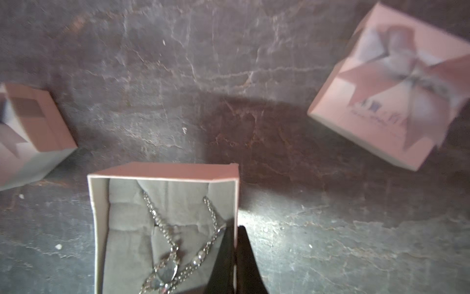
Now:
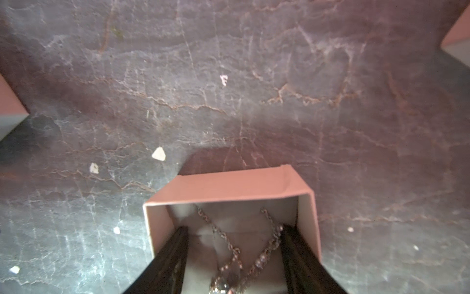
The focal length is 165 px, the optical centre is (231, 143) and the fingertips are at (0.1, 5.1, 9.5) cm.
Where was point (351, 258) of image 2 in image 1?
[268, 251]
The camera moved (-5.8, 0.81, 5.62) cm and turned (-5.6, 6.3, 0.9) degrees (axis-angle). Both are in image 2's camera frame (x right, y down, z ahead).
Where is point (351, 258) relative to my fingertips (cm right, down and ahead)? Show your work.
Match in image 1: (268, 251)
Lens distortion: small
Corrected for the turn = (268, 251) rotated by (5.6, -6.3, -0.9) degrees = (249, 227)
Disparity in x = 249 - 351 = -102 px
Pixels from centre = 249 - 231 = 18 px
Depth = (focal length × move right - pixels from centre × move ahead) / disparity = (165 × (-5.8) - 18 × 5.62) / (-102) = (-957 - 101.16) / (-102) = -1058.16 / (-102) = 10.4 cm
Right of the camera ≈ 7.6 cm
Down from the camera ≈ 6.7 cm
From the fingertips = (right, down, depth) - fingertips = (7.6, 6.7, 10.4) - (0.1, 5.1, 9.5) = (7.5, 1.6, 0.9) cm
Is that point where the fingertips would close? no
